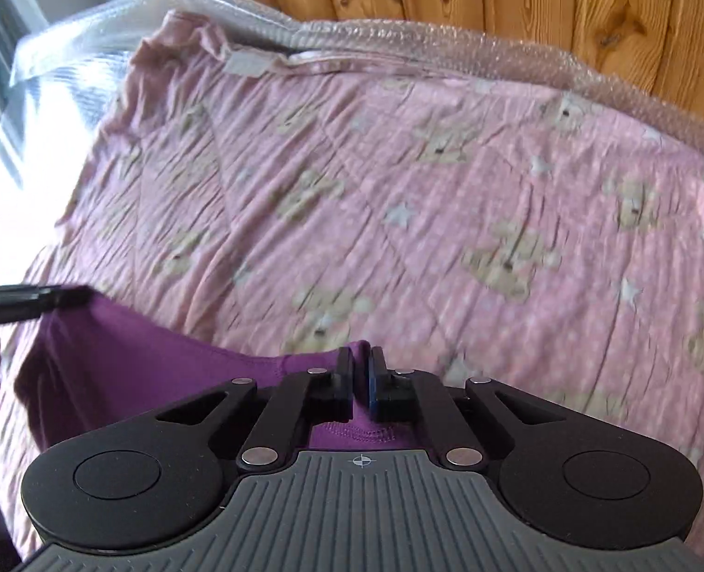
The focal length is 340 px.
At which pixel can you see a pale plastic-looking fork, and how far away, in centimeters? I can't tell, because I don't see any pale plastic-looking fork.
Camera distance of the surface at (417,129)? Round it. 30 centimeters
